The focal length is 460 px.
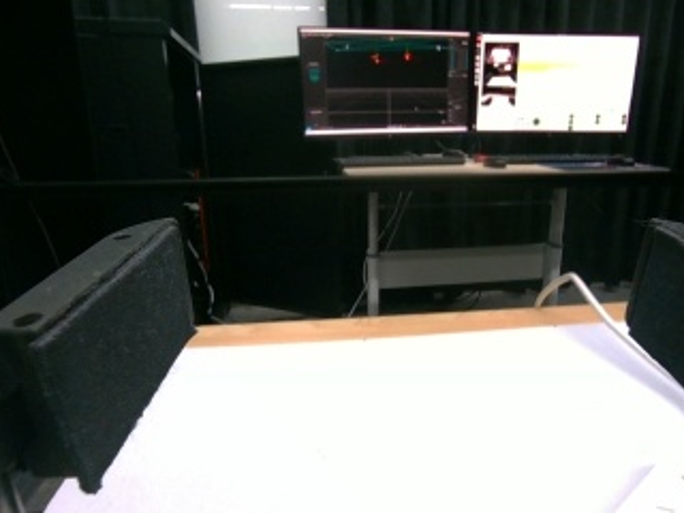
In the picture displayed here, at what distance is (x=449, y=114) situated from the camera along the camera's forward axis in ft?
5.630

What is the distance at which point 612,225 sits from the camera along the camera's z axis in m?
2.377

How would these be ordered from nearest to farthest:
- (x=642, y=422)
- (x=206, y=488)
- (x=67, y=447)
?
(x=67, y=447) < (x=206, y=488) < (x=642, y=422)

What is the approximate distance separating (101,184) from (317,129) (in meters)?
0.795

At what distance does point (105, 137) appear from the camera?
1.415 meters

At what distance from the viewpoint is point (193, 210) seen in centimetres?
207.3

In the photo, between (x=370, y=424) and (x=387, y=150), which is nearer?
(x=370, y=424)

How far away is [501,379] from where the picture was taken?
372 mm

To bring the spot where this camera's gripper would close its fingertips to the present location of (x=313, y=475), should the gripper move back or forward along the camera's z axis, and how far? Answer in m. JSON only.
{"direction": "forward", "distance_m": 0.162}

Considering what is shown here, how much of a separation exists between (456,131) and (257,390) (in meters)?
1.571

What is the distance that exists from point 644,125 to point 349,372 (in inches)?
100.11

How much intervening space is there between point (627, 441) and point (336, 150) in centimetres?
168.5

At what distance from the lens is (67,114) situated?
1173mm

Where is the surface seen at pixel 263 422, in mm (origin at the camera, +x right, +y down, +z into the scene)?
(-54, 116, 327)

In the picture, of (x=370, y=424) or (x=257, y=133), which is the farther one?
(x=257, y=133)

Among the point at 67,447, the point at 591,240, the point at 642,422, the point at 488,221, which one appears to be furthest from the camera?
the point at 591,240

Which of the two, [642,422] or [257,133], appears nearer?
[642,422]

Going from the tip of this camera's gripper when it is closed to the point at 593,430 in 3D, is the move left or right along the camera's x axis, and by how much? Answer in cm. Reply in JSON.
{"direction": "right", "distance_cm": 15.3}

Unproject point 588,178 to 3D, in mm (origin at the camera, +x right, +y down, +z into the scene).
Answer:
(655, -207, 1182)

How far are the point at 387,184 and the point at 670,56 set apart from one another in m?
2.006

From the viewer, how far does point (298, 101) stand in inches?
73.62

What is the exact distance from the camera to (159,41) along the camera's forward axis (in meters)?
1.363

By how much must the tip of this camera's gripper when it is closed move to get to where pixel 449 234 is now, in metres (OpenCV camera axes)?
(0.510, -0.116, 2.116)

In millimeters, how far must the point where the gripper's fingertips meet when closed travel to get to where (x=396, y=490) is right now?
195

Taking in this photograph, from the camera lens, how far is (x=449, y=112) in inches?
67.50

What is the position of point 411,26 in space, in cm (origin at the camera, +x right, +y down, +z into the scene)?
(32.1, -105.7, 210.0)

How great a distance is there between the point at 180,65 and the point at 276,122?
1.393 ft
